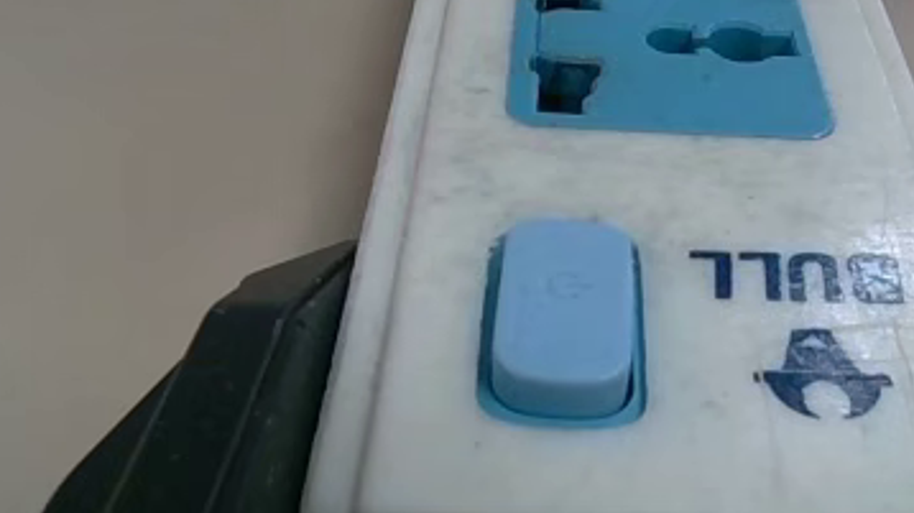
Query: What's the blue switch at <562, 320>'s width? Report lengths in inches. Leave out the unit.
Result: 0.5
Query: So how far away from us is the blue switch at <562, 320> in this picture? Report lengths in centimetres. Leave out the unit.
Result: 7.7
